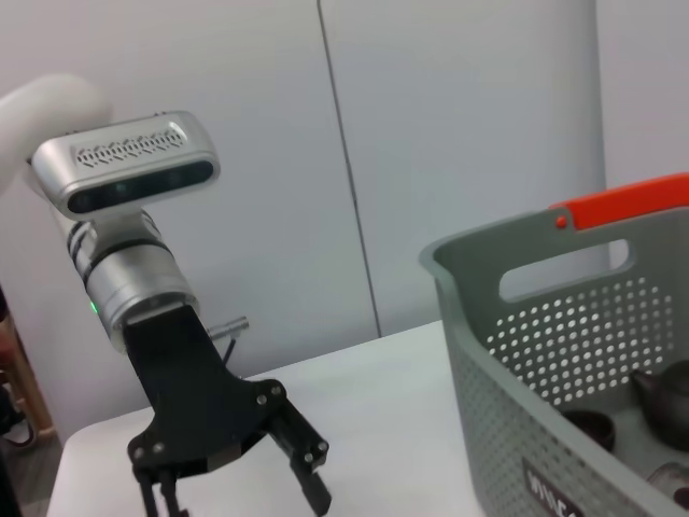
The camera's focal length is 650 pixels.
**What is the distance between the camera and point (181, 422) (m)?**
0.357m.

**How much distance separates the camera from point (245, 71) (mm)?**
678mm.

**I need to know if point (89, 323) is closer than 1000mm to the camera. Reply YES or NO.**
YES.

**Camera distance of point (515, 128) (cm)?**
77.0cm.

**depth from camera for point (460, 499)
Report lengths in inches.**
19.1in.

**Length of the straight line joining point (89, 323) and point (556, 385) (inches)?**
19.3in.

